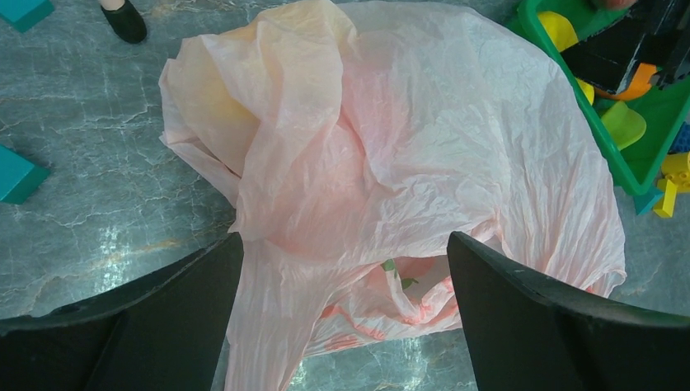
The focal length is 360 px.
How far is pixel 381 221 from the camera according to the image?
204mm

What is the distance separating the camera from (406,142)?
0.682 feet

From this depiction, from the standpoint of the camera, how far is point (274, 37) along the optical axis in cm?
18.4

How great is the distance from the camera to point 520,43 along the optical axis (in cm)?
26.4

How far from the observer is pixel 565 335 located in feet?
0.228

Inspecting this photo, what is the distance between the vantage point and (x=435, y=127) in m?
0.216

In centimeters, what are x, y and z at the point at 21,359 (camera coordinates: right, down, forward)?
(-4.5, 2.3, 5.0)

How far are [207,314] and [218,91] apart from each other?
13.3cm

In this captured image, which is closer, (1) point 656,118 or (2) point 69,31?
(2) point 69,31

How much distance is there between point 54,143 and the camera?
0.225 meters

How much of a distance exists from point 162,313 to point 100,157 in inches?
7.73

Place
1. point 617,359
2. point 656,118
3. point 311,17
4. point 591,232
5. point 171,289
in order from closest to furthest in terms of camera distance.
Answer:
point 617,359 → point 171,289 → point 311,17 → point 591,232 → point 656,118

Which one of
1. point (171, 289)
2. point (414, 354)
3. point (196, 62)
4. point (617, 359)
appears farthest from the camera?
point (414, 354)

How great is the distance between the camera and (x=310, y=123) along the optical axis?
7.16 inches

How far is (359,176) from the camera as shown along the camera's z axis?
0.666 feet

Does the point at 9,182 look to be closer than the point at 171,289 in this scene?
No

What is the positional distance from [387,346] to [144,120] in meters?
0.260

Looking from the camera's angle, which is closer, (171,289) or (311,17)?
(171,289)

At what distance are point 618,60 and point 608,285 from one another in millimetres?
198

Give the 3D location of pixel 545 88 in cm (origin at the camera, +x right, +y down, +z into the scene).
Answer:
(15.6, -8.3, 27.4)

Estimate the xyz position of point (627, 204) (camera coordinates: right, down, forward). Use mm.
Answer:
(382, 12, 473)

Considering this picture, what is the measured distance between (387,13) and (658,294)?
0.535m

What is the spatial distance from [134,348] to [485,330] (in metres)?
0.095
